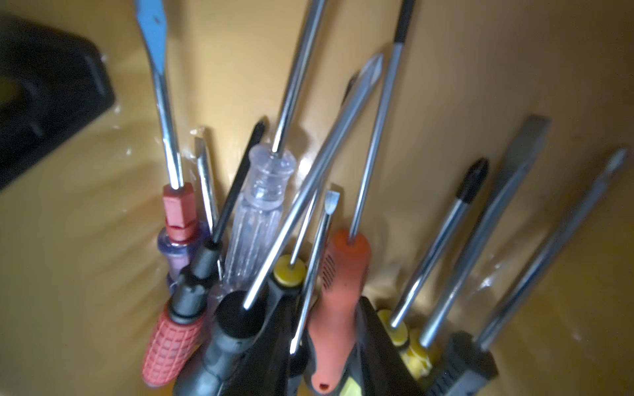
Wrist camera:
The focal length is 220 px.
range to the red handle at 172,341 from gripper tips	6 cm
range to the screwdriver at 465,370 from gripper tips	6 cm
